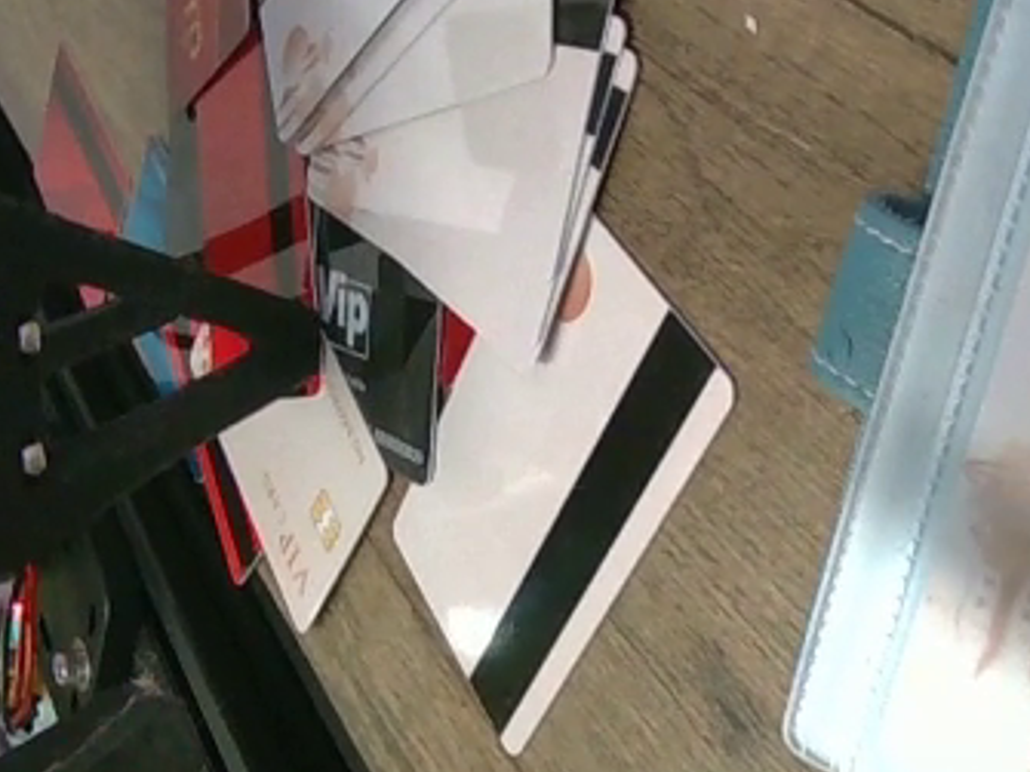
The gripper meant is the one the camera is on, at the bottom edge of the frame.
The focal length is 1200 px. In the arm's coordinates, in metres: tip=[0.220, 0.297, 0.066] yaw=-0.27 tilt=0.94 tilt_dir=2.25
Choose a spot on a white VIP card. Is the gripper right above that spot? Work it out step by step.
White VIP card: at (573, 450)
Going straight down, the gripper lands at: (927, 689)
Gap right in the image: about -0.081 m
Gap up in the image: about 0.019 m
Image right, in the arm's axes = (cos(yaw), sin(yaw)) = (cos(-0.27), sin(-0.27)) = (0.964, -0.267)
Image up, in the arm's axes = (-sin(yaw), cos(yaw)) = (0.267, 0.964)
Move = gap right * image right + gap up * image up = -0.081 * (0.964, -0.267) + 0.019 * (0.267, 0.964) = (-0.073, 0.040) m
New position = tip + move = (0.220, 0.297) + (-0.073, 0.040) = (0.147, 0.337) m
Distance to move = sqrt((-0.073)^2 + 0.040^2) = 0.083 m
Lined up (within 0.02 m)? 0.083 >= 0.02, so no
